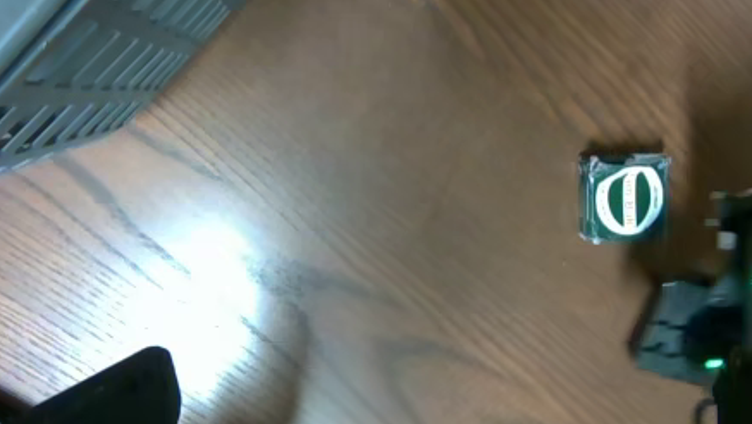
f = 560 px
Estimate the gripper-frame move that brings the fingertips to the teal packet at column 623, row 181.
Right 13.4 cm, down 10.8 cm and forward 30.1 cm.
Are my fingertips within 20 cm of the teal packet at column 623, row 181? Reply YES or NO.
NO.
